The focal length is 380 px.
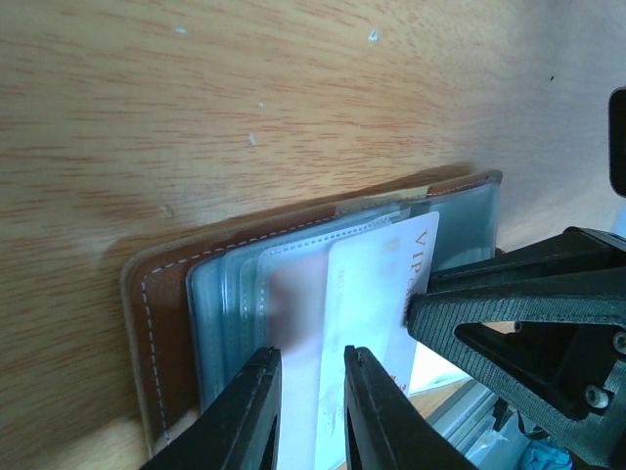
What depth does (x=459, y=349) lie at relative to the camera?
0.133m

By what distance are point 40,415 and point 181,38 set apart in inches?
2.93

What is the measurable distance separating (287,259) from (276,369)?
0.025 meters

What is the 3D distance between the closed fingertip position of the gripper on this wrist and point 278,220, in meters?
0.038

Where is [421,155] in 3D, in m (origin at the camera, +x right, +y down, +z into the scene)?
(0.038, -0.027, 0.132)

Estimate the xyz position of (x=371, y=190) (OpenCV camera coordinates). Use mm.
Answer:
(19, -13, 119)

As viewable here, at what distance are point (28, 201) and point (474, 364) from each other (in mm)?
136

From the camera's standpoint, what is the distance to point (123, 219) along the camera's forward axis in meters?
0.070

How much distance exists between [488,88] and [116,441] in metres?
0.167

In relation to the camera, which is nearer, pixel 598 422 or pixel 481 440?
pixel 598 422

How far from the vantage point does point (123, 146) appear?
0.216ft

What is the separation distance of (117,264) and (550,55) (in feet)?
0.678

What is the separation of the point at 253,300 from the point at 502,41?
0.444ft

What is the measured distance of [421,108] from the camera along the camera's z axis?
4.83 inches

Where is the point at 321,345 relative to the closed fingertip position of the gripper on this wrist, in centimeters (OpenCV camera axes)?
(0.3, -0.2, 1.4)

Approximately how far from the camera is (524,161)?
20.6cm

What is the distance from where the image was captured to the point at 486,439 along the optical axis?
1.276ft

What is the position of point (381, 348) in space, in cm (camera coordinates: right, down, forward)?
(2.5, 4.1, 13.4)

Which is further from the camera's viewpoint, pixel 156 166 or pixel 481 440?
pixel 481 440

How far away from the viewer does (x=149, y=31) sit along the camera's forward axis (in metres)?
0.063

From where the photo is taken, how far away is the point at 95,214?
0.218 feet

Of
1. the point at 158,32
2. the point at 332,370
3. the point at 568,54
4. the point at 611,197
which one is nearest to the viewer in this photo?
the point at 158,32

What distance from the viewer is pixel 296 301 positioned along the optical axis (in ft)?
0.319

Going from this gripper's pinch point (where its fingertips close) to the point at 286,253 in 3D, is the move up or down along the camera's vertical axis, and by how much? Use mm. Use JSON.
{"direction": "up", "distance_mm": 29}

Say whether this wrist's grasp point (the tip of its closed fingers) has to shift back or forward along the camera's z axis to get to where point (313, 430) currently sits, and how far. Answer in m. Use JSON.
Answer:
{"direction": "forward", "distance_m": 0.024}

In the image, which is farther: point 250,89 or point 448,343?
point 448,343

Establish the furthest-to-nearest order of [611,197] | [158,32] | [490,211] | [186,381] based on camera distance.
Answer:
[611,197] > [490,211] > [186,381] > [158,32]
